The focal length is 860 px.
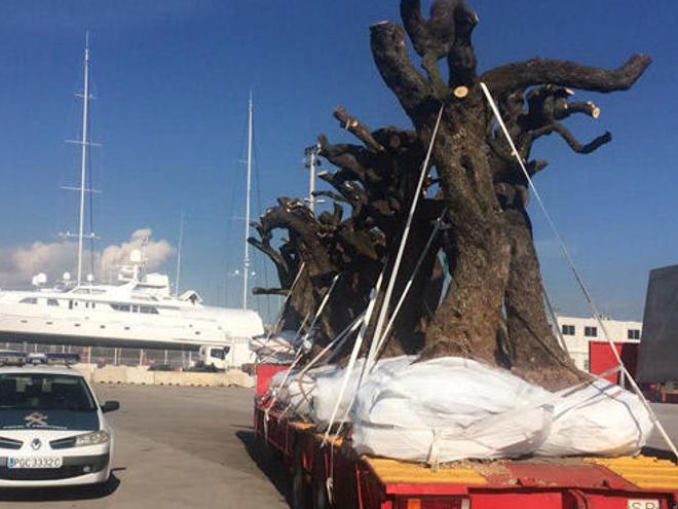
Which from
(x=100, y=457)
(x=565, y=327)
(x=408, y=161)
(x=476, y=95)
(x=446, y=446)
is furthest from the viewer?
(x=565, y=327)

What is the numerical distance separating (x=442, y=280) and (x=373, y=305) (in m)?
3.35

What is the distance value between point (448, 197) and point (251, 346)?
1328 cm

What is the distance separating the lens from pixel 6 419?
9.94 meters

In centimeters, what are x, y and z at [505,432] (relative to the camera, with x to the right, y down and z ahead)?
(119, 127, 621)

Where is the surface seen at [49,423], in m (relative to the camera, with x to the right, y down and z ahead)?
(-3.40, 1.98, 9.99)

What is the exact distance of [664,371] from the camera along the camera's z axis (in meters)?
15.1

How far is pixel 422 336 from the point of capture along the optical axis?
1215cm

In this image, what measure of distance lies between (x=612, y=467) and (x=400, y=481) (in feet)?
6.12

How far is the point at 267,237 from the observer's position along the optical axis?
2260 cm

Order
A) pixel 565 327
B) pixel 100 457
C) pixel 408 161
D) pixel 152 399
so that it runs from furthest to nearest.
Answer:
pixel 565 327
pixel 152 399
pixel 408 161
pixel 100 457

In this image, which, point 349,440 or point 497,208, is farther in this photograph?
point 497,208

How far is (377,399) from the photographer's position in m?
6.48

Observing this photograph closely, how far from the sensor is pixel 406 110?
362 inches

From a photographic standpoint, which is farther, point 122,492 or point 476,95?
point 122,492

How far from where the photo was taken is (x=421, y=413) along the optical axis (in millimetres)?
6177

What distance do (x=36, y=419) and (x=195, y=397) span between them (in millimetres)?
27330

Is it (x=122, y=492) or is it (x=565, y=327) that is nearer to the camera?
(x=122, y=492)

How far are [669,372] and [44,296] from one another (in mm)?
70922

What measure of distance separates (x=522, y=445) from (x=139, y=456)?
9834 mm

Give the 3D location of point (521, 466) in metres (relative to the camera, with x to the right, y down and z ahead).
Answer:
(1.32, 1.53, 6.28)

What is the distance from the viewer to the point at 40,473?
374 inches

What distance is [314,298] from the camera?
19010 millimetres
